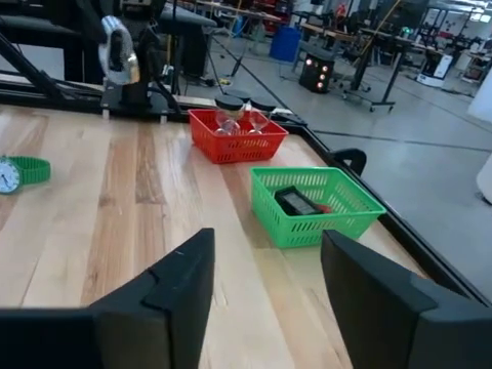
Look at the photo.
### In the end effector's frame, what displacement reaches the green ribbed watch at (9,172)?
27.3 centimetres left / 6.4 centimetres down / 26.5 centimetres forward

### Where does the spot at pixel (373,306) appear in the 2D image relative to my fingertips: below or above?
below

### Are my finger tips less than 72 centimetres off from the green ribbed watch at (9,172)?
yep

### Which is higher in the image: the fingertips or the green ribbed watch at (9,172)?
the green ribbed watch at (9,172)

